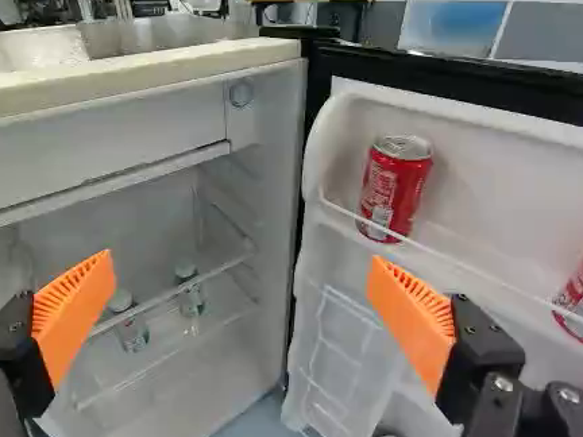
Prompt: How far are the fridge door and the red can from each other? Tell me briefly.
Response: Straight line: 8.1 centimetres.

